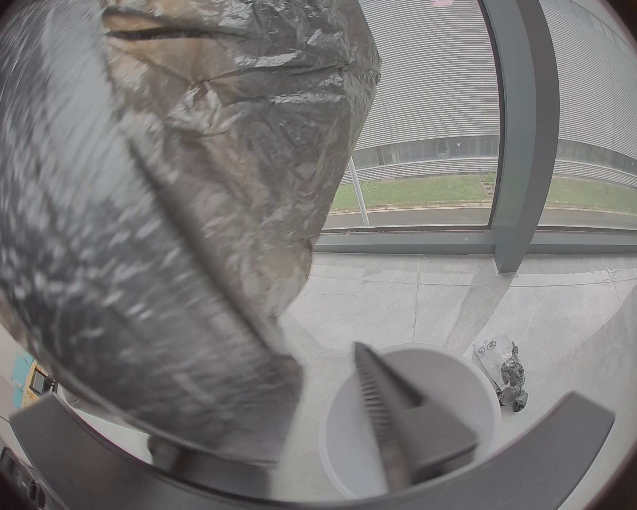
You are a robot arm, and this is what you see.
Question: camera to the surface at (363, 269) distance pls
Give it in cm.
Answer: 68.7 cm or so.

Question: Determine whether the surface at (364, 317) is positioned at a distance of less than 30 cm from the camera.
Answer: Nope.

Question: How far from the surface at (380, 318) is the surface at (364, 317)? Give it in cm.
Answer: Approximately 5.0 cm.

